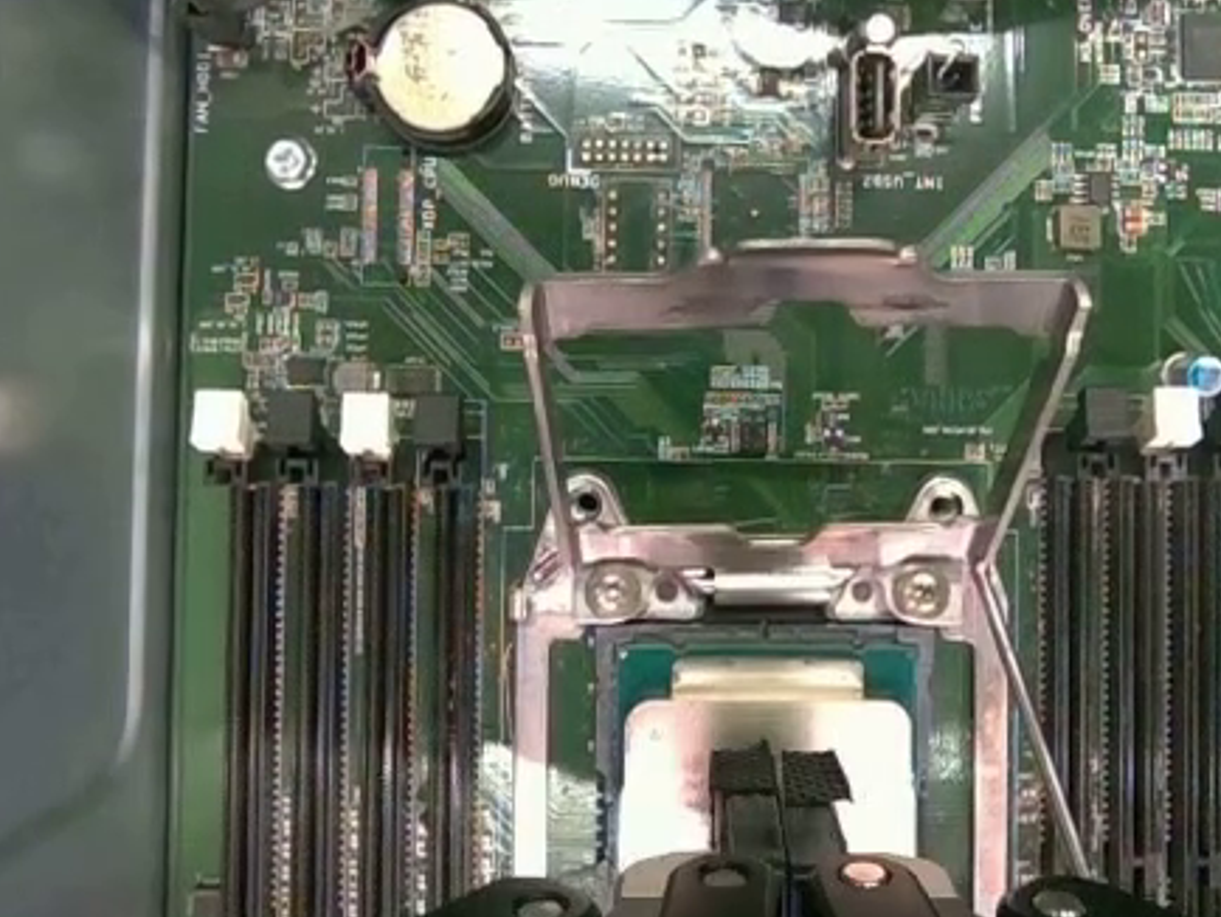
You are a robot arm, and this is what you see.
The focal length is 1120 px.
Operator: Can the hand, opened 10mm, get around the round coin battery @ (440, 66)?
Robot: No.
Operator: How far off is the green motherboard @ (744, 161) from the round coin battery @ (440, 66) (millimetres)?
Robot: 49mm.
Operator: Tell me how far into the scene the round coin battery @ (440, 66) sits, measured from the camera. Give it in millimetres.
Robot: 169mm.
